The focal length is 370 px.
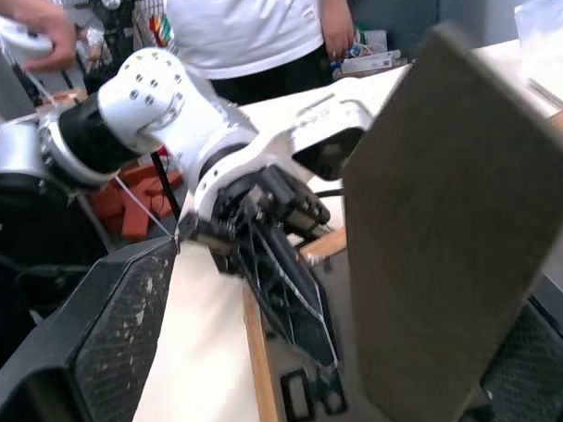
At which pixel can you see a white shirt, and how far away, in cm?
[240, 31], 83.3 cm

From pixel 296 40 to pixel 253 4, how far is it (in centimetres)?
12.4

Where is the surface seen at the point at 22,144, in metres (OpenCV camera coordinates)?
(-0.194, -0.050, 0.270)

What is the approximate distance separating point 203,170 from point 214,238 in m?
0.072

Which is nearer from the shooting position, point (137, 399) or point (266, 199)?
point (137, 399)

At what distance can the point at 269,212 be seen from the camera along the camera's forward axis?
18.0cm

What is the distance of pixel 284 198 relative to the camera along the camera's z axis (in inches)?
7.00

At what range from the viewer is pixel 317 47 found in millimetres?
860

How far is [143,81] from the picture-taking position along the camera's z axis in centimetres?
24.3

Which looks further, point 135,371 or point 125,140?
point 125,140

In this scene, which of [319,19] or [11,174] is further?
[319,19]

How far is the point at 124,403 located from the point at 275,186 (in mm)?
128

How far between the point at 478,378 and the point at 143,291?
7.3 cm

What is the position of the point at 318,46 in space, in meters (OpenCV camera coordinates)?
(0.086, -0.389, 0.859)

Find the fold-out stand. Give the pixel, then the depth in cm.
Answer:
[452,229], 6.6 cm

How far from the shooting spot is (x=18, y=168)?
26.3 centimetres

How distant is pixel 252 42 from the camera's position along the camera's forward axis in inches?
33.27

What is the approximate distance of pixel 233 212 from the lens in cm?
19.4

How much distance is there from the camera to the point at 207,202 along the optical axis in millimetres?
206
